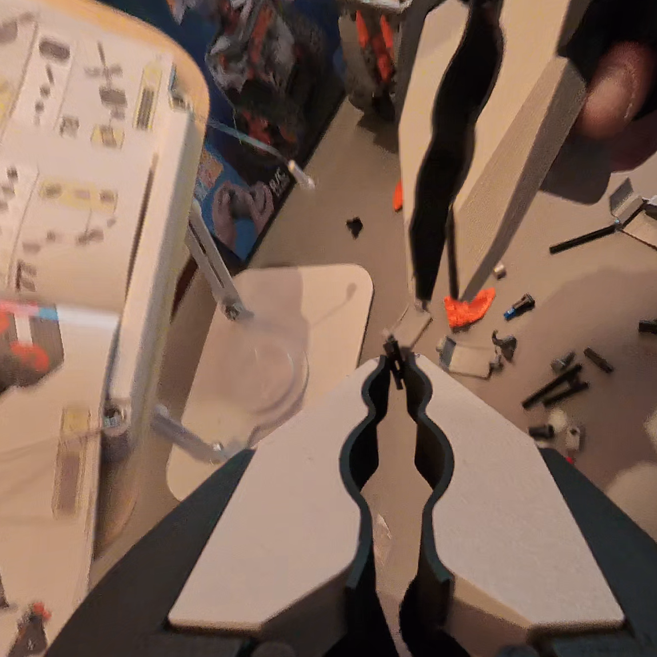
Please tell me the depth of pixel column 218, row 270 as seen from the camera. (Unit: cm) Format: JSON
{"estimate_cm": 40.2}
Need to know the nearer one: pixel column 614, row 234 or pixel column 309, row 228. Format: JSON
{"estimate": "pixel column 614, row 234"}
Pixel column 583, row 247: less than 20 centimeters from camera? Format: JSON
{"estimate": false}
How far into the scene is pixel column 399, row 336, counting from the camera, in cm? Format: JSON
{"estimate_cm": 37.1}
Pixel column 638, row 203: more than 50 centimeters from the lens or not? Format: JSON
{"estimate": false}
How far apart, point to point, are pixel column 583, row 247 and pixel column 589, row 259, in cm? Format: JSON
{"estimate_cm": 1.2}
